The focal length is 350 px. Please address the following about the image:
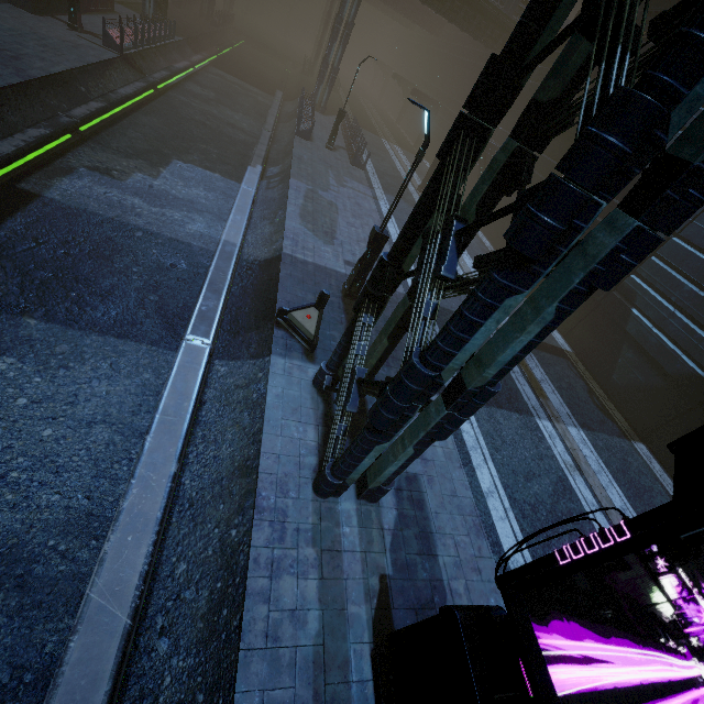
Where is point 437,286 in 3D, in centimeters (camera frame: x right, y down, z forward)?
(118, -91, 488)

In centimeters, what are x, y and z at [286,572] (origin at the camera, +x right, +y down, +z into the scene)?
(-103, 346, 553)

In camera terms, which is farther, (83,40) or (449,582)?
(83,40)

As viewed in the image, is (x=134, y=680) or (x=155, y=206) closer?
(x=134, y=680)

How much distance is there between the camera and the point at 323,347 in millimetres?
9664

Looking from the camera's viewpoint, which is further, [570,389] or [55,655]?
[570,389]

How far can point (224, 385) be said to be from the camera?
28.0 ft

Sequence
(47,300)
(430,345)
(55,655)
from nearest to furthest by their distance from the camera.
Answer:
(430,345)
(55,655)
(47,300)

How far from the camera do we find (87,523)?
5789 mm

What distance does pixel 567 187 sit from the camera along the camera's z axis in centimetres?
292

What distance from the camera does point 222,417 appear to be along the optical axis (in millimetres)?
7871

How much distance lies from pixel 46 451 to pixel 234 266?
6.84 metres

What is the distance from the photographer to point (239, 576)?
5.41m

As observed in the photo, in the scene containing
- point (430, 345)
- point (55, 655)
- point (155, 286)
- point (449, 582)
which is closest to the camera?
point (430, 345)

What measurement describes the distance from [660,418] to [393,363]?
442 inches

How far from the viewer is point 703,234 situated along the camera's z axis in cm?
1366

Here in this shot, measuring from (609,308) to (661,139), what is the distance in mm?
16366

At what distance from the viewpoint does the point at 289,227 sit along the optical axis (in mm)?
13781

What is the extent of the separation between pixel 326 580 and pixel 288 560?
69 cm

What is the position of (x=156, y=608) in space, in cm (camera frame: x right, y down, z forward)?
(-297, 391, 536)

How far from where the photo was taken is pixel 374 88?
7075 centimetres

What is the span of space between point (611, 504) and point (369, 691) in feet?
29.3

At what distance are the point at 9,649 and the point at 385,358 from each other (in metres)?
7.22
